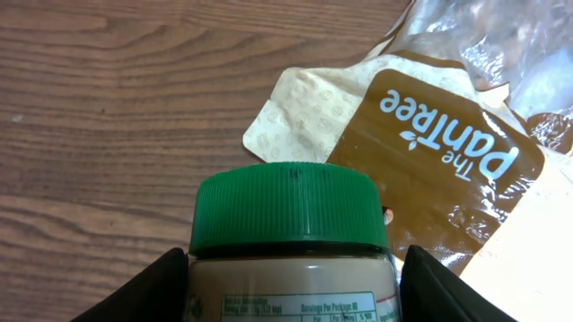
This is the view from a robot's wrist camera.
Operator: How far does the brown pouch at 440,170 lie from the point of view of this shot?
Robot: around 11 cm
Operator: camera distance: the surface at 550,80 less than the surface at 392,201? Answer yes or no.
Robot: no
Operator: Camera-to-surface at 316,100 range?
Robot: around 14 cm
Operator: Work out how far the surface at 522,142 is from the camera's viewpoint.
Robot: around 11 cm
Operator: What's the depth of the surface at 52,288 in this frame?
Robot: around 13 cm
